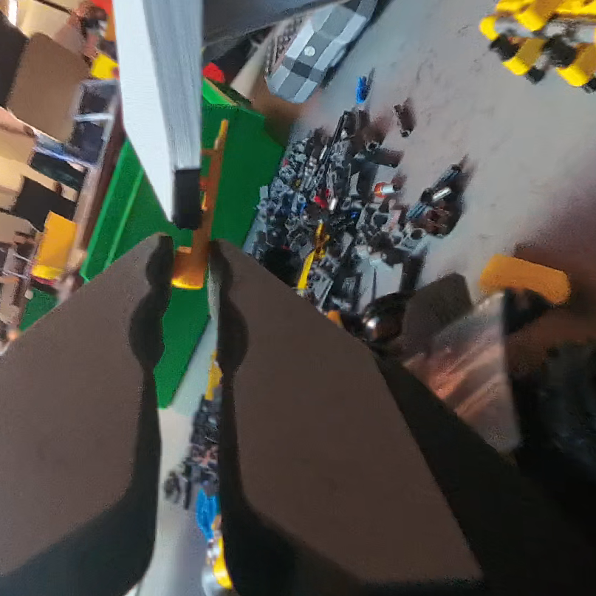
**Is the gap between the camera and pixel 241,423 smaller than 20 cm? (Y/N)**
Y.

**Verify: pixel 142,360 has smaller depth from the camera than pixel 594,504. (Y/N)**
Y.

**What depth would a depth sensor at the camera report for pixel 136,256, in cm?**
11.6

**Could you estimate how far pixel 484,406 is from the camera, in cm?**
13.7

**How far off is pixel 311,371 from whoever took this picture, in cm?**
9.4

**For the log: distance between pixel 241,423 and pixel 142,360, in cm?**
2.6

